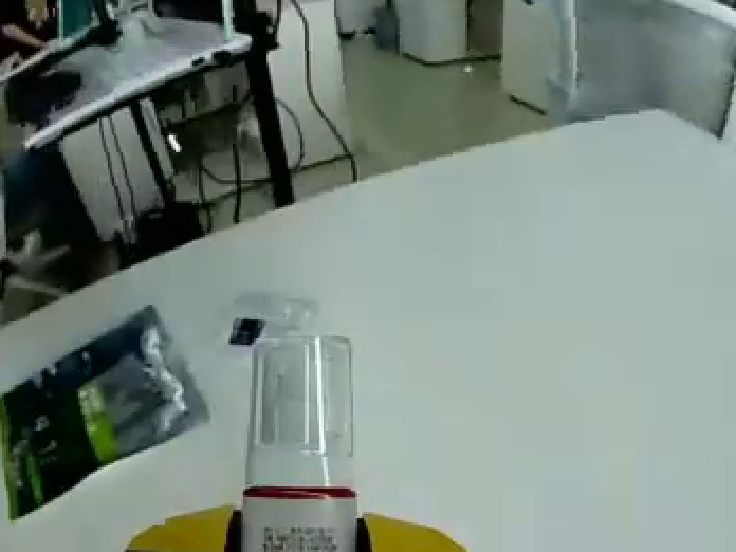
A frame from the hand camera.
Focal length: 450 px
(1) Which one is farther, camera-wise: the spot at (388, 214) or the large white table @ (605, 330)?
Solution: The spot at (388, 214) lies farther out.
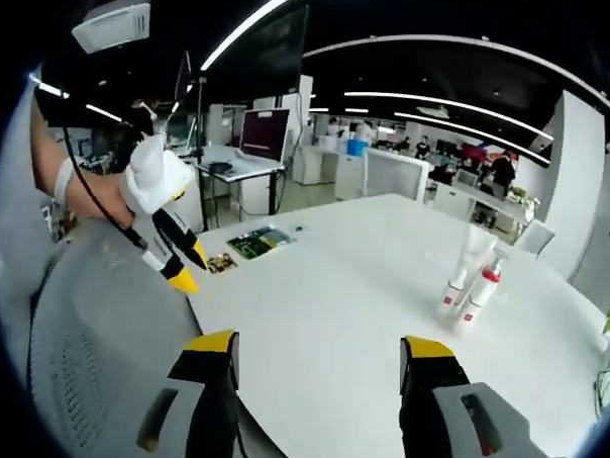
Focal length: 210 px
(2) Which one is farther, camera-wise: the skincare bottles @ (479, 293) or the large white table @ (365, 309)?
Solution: The large white table lies farther out.
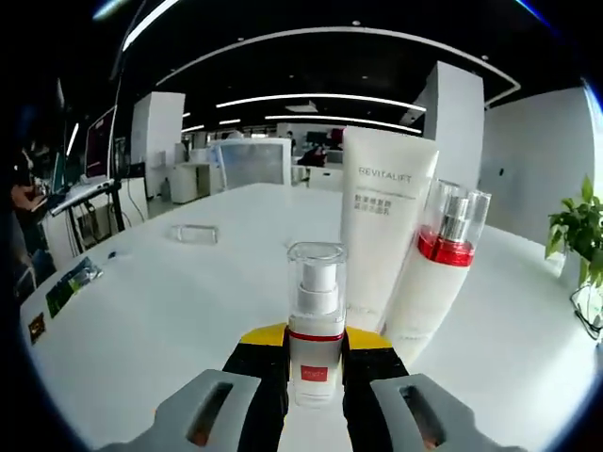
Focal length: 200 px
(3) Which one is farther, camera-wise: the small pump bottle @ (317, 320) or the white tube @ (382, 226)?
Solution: The white tube lies farther out.
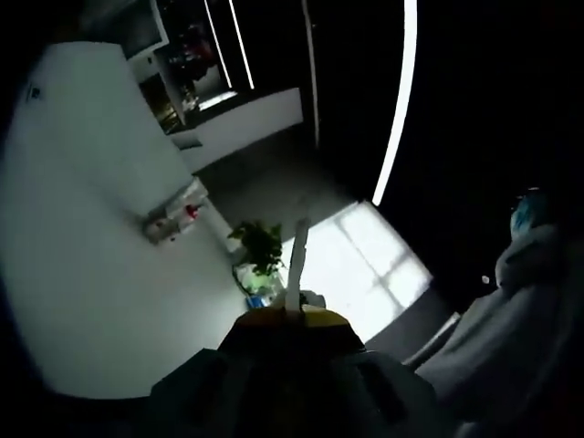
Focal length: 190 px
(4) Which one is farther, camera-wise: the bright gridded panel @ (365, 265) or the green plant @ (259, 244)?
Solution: The bright gridded panel lies farther out.
